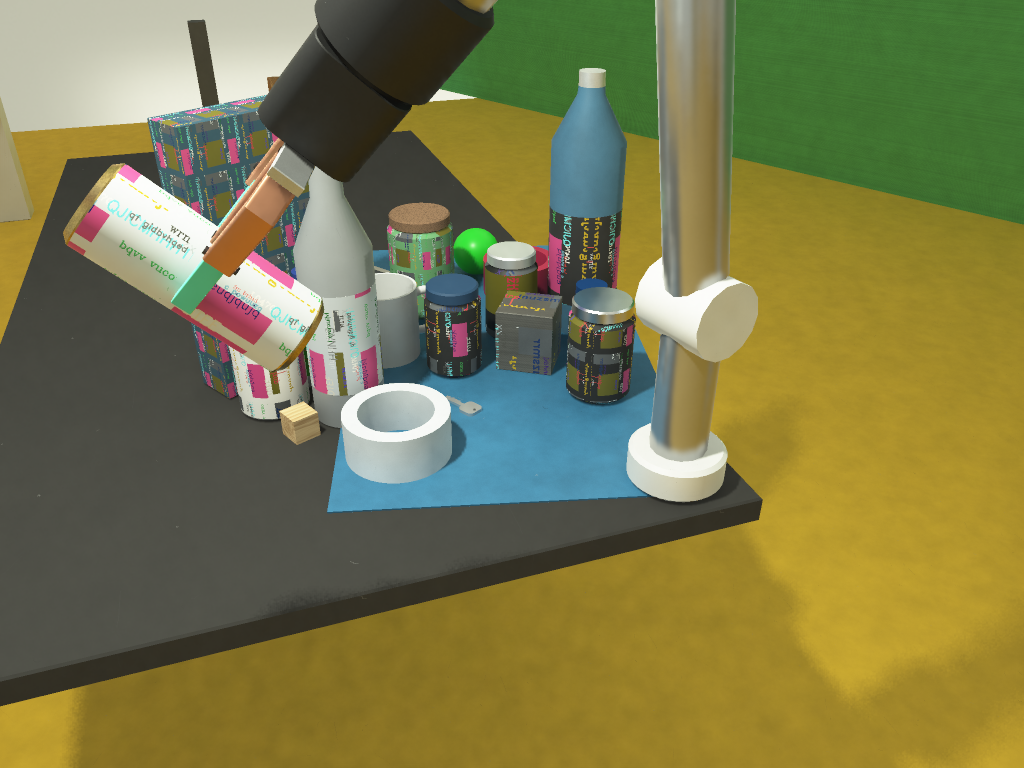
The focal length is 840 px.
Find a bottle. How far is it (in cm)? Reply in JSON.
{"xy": [585, 192], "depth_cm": 97.0}
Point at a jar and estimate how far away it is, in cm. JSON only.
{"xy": [600, 345], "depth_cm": 88.1}
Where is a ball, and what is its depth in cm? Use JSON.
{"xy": [472, 249], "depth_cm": 118.4}
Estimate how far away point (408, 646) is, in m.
1.55
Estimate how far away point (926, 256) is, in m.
3.17
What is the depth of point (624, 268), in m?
3.06
